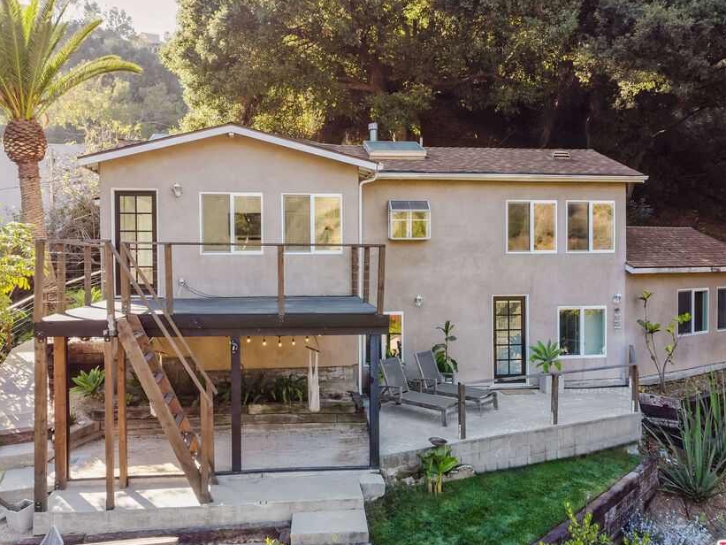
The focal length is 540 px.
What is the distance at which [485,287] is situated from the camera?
12978 mm

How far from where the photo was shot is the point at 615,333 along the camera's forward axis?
1360 cm

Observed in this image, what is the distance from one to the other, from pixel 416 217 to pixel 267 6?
44.7 ft

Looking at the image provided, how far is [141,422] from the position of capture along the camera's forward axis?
10.1 metres

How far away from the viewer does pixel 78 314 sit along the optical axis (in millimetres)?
8031

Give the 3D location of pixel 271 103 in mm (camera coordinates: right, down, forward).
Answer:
(-4156, -7613, 24383)

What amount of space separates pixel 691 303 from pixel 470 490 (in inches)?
395

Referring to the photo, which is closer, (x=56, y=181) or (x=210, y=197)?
(x=210, y=197)

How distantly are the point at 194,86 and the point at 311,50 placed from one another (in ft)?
17.5

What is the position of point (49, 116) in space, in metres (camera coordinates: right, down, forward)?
(-16.99, -8.47, 29.22)

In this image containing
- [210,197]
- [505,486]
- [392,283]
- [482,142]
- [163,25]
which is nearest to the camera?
[505,486]

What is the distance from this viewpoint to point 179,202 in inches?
413

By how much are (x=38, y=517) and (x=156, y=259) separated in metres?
5.21

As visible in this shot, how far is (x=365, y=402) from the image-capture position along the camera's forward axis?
11.6 meters

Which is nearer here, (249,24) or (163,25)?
(249,24)

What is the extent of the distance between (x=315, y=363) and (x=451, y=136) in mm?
18900

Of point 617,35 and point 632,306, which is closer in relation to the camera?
point 632,306

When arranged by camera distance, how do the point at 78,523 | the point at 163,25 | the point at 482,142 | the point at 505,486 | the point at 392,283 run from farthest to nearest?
the point at 163,25 > the point at 482,142 > the point at 392,283 > the point at 505,486 > the point at 78,523

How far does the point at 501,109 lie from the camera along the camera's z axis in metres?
23.9

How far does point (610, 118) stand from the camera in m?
23.0

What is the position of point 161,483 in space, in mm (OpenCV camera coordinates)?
(-2879, 3012, 7695)

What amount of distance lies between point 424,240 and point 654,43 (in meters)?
13.2

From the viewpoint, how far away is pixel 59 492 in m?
7.40
